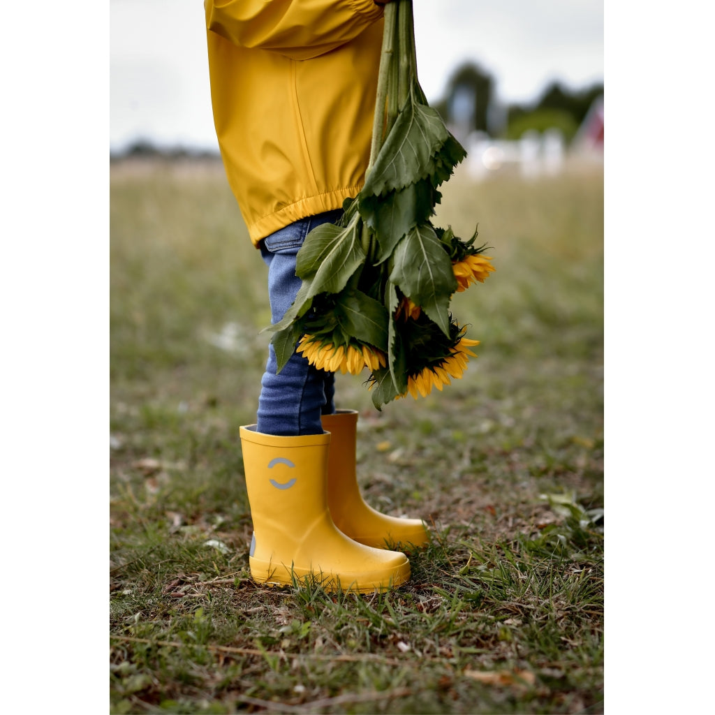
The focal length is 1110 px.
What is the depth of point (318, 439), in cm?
123.6
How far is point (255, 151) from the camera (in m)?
1.201
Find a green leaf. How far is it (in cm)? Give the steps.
Pixel: (396, 345)
Opposite edges: (390, 281), (400, 393)
Apparent size = √((400 - 390)² + (393 - 281)²) = 112 px
Real size ≈ 11.4 cm
Depth = focal length · real size / apparent size = 1110 · 11.4 / 112 = 113.0 cm
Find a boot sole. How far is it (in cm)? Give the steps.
Pixel: (329, 578)
Opposite edges: (251, 572), (406, 581)
Apparent size = √((406 - 251)² + (581 - 572)²) = 155 px
Real size ≈ 17.1 cm
Depth = focal length · real size / apparent size = 1110 · 17.1 / 155 = 122.5 cm
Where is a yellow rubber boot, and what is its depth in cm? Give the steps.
Pixel: (304, 520)
Opposite edges: (240, 430), (360, 592)
Apparent size = √((360 - 240)² + (592 - 430)²) = 202 px
Real size ≈ 22.6 cm
Depth = focal length · real size / apparent size = 1110 · 22.6 / 202 = 124.2 cm
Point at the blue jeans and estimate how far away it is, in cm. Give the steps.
Pixel: (297, 377)
Opposite edges: (290, 225), (292, 435)
Apparent size = √((292 - 290)² + (435 - 225)²) = 210 px
Real size ≈ 23.5 cm
Depth = focal length · real size / apparent size = 1110 · 23.5 / 210 = 124.2 cm
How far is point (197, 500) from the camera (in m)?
1.569
